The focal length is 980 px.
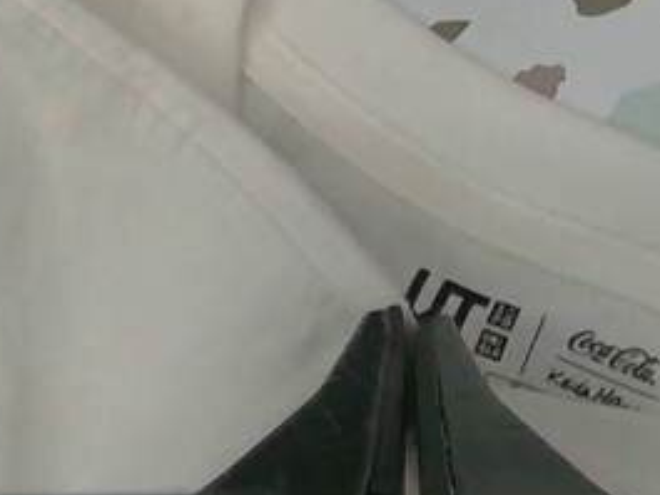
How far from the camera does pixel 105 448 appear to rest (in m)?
0.171

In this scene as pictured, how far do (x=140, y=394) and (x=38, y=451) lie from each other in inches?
0.79

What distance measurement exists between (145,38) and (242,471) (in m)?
0.115

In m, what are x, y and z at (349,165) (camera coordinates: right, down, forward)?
(0.004, -0.016, 0.186)

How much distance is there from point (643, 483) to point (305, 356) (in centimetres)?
6.6

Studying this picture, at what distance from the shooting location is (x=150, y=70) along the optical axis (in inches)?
6.82

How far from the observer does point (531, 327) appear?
17.8 cm

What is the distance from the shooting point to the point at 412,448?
9.9 centimetres

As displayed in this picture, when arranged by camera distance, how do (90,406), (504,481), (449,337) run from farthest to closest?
(90,406) → (449,337) → (504,481)

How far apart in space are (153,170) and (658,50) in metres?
0.095

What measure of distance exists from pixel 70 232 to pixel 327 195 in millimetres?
46

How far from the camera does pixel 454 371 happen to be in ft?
0.383

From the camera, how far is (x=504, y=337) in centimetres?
17.8

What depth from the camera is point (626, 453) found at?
17.3cm

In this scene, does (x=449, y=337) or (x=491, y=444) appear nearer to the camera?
(x=491, y=444)

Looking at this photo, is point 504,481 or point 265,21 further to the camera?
point 265,21

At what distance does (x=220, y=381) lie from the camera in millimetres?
168

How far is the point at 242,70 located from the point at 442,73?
0.038m

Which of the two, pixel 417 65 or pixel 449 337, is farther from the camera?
pixel 417 65

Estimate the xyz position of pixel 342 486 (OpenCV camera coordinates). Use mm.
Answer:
(1, 20, 84)

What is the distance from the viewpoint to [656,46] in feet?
0.584

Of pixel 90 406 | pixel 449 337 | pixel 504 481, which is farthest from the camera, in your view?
pixel 90 406

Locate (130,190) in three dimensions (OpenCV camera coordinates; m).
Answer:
(-0.034, -0.010, 0.173)
